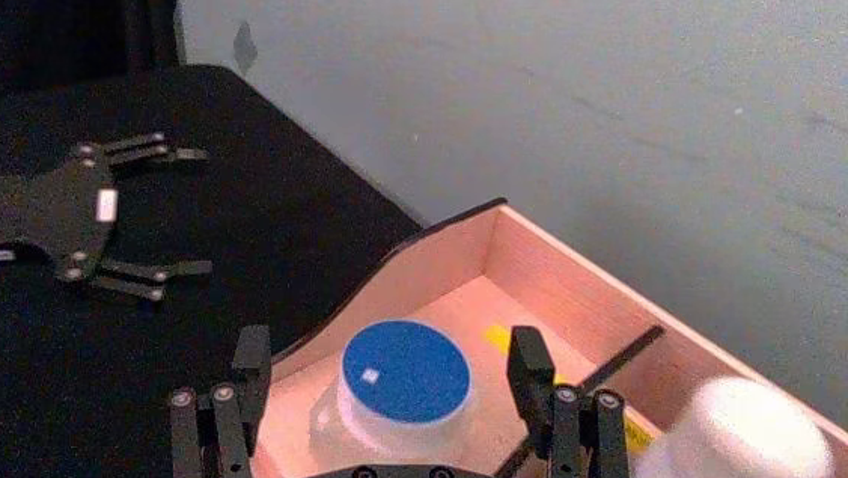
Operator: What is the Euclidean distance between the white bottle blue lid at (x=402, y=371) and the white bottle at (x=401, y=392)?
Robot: 9 millimeters
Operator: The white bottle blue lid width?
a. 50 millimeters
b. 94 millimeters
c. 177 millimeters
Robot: a.
